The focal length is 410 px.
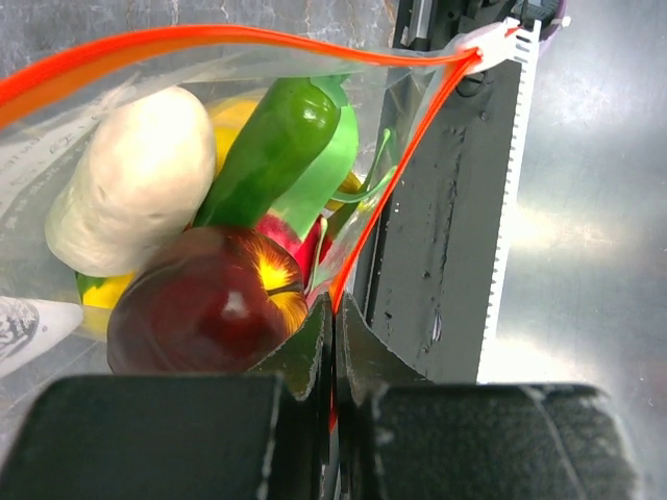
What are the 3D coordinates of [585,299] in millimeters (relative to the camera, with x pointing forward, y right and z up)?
(421, 255, -50)

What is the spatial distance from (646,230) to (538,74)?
0.211 m

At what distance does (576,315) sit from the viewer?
41.9 cm

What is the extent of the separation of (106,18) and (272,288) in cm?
27.5

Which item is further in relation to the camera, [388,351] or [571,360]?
[571,360]

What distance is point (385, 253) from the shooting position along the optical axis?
14.29 inches

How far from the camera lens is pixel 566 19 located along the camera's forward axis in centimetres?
40.0

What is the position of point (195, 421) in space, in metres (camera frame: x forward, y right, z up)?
(0.032, -0.011, -0.013)

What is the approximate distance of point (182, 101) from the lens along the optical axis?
15.4cm

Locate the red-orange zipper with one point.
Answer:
(388, 190)

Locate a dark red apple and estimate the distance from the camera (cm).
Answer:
(203, 311), 13.9 cm

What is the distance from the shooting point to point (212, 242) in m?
0.157

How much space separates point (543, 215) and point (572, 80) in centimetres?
14.2

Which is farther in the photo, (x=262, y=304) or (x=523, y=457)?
(x=262, y=304)

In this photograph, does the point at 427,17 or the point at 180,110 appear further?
the point at 427,17

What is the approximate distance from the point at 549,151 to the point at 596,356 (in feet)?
0.724

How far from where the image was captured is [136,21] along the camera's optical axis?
0.305 m

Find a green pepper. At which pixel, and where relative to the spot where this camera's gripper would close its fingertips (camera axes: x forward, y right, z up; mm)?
(276, 145), offset (3, -22, 58)

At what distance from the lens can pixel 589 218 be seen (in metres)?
0.421

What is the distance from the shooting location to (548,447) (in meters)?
0.031
